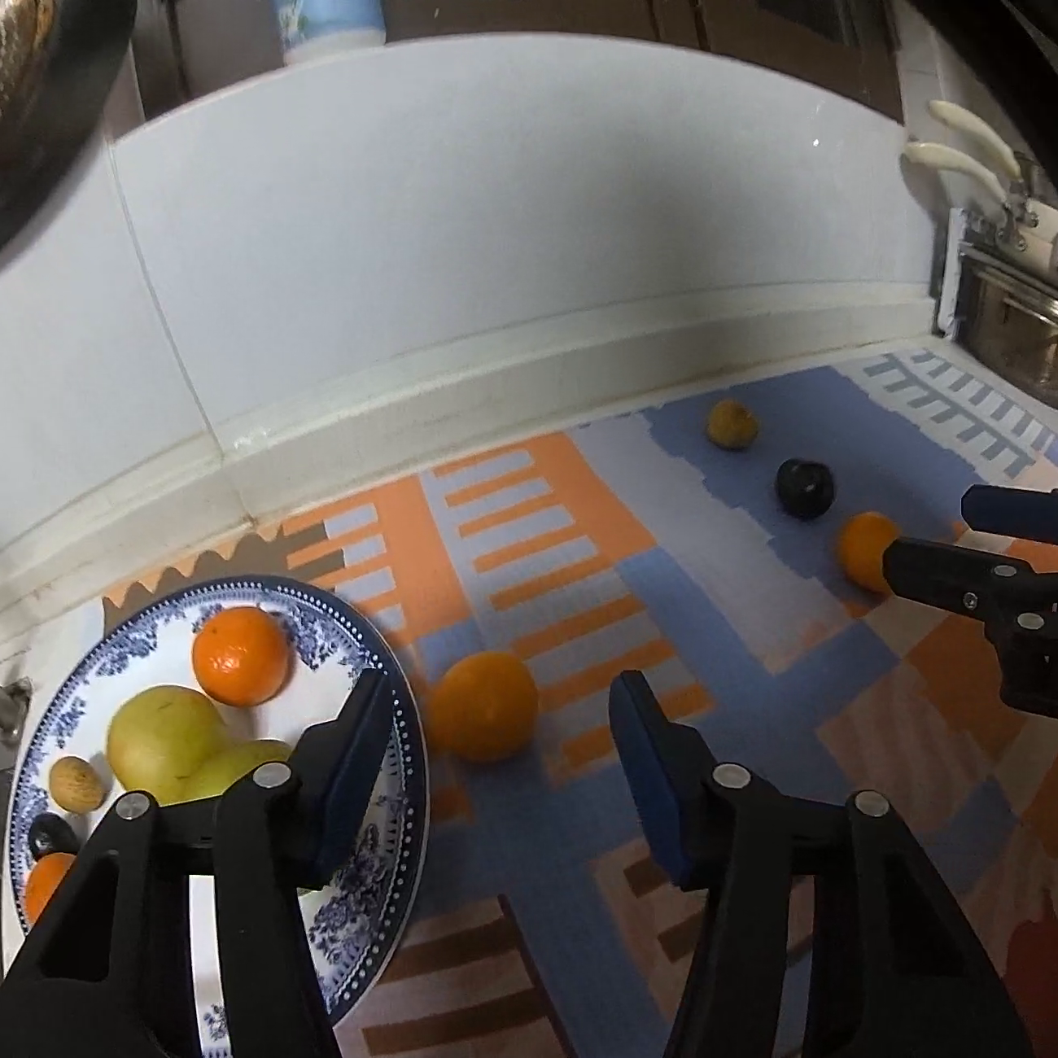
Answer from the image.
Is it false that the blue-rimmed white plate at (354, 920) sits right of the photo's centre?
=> Yes
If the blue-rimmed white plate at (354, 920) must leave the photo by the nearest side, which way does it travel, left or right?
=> Left
